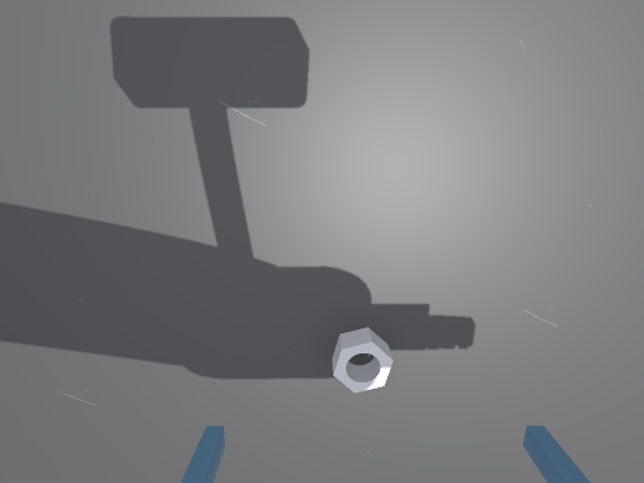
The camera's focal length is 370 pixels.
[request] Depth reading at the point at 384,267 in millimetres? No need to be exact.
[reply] Looks like 175 mm.
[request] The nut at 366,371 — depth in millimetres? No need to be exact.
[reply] 185 mm, roughly.
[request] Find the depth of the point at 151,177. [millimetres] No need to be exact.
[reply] Depth: 161 mm.
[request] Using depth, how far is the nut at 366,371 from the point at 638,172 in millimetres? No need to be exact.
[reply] About 154 mm apart.
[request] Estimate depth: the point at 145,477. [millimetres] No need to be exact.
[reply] Estimated at 211 mm.
